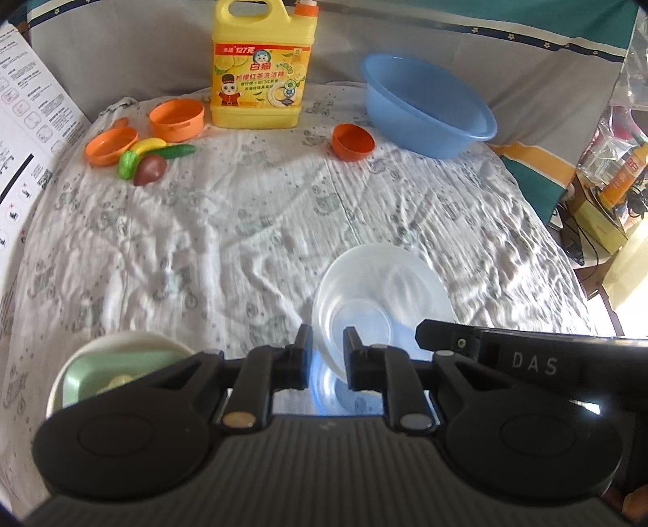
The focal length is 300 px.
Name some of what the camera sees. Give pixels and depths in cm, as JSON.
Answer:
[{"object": "white bowl", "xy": [122, 344], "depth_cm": 21.0}, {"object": "patterned cloth", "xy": [227, 227], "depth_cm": 32.1}]

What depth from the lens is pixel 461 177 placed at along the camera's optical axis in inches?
18.56

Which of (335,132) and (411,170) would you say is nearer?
(335,132)

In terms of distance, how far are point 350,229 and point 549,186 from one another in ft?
1.652

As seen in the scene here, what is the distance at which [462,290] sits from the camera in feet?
1.082

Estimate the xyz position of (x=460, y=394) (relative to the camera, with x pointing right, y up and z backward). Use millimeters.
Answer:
(35, -35, -68)

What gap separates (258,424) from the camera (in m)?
0.059

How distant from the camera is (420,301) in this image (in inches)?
6.94

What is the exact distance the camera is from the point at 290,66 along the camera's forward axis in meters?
0.370

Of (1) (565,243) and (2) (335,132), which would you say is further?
(1) (565,243)

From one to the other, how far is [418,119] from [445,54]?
0.273m

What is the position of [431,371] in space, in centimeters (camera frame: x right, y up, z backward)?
(3.4, -3.7, -9.0)

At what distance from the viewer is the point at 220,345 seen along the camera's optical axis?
244 mm

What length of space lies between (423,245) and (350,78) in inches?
15.73

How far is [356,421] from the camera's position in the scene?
61 millimetres

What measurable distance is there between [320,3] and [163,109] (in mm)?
351

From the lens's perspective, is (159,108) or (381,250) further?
(159,108)

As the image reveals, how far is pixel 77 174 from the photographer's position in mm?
324
